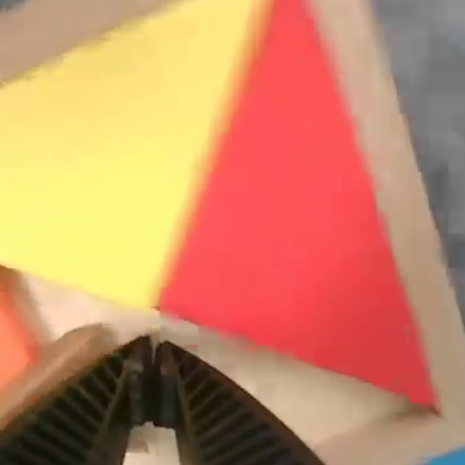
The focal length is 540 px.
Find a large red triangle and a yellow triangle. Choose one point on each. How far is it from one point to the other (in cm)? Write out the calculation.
Large red triangle: pixel (284, 264), depth ≈ 11.0 cm
Yellow triangle: pixel (63, 177), depth ≈ 10.1 cm
Offset across the image ≈ 4.6 cm
Depth offset = 11.0 − 10.1 = 0.9 cm
Straight-line distance = √(offset across the image² + depth offset²) = √(4.6² + 0.9²) = 4.7 cm
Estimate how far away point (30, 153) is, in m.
0.100
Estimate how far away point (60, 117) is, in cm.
9.8
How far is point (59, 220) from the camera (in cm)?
10.4
